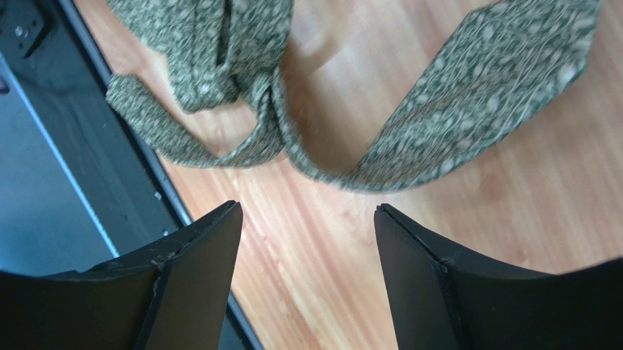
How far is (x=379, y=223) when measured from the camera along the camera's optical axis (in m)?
0.136

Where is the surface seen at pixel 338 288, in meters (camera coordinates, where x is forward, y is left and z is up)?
(0.273, -0.027, -0.100)

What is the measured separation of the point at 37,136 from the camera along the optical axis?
0.388m

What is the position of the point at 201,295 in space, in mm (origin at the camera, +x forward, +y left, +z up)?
(97, 33, -38)

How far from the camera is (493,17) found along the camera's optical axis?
16.6 cm

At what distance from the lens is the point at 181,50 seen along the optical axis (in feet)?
0.716

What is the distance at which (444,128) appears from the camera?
167mm

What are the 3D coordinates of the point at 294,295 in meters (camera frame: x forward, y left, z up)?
(0.296, 0.013, -0.115)

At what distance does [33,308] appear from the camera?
4.3 cm

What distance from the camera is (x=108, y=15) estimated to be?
0.293m

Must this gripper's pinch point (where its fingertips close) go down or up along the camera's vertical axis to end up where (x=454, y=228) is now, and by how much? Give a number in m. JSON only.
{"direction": "down", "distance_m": 0.021}

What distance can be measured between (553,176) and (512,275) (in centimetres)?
16.1

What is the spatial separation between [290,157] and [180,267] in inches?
4.20

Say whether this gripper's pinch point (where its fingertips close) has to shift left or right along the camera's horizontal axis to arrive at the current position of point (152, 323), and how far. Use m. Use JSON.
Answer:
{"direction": "left", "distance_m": 0.033}

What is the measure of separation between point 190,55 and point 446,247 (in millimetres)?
205

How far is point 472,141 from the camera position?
0.492ft

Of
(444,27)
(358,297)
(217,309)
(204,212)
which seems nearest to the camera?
(217,309)

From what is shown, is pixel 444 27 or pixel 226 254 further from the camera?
pixel 444 27

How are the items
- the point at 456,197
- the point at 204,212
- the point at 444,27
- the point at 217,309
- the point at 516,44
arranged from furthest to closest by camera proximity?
the point at 204,212
the point at 456,197
the point at 444,27
the point at 516,44
the point at 217,309

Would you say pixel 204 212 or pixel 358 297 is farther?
pixel 204 212

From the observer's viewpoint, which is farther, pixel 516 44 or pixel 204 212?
pixel 204 212

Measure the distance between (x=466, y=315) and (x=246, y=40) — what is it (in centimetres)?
19.2

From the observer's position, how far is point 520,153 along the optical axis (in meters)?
0.189

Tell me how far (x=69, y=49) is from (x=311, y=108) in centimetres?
27.7

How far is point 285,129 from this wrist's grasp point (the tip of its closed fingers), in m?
0.058

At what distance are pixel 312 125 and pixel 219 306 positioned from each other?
15.5 centimetres

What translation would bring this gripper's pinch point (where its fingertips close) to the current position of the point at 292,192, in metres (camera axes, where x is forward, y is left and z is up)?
(0.115, 0.012, 0.001)
